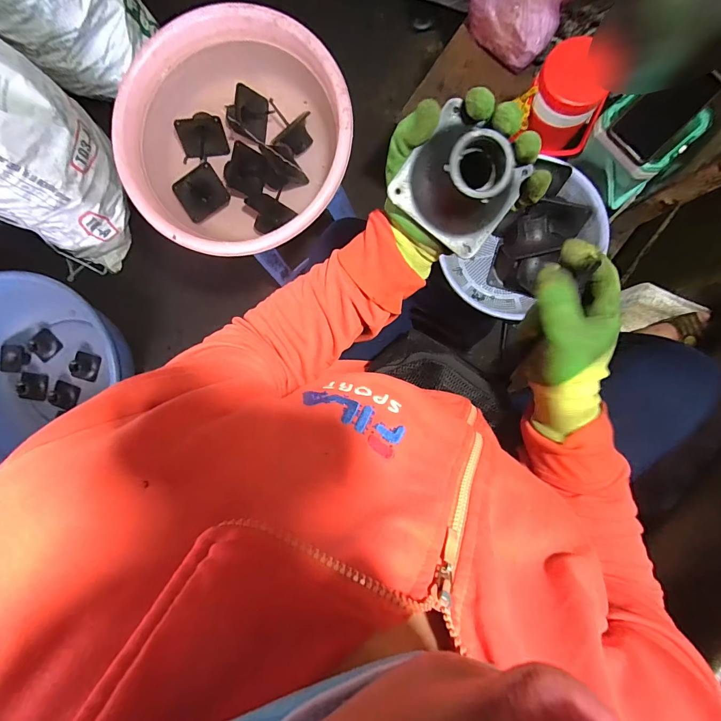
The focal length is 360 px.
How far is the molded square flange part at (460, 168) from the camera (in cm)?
27.8
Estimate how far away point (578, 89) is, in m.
0.529
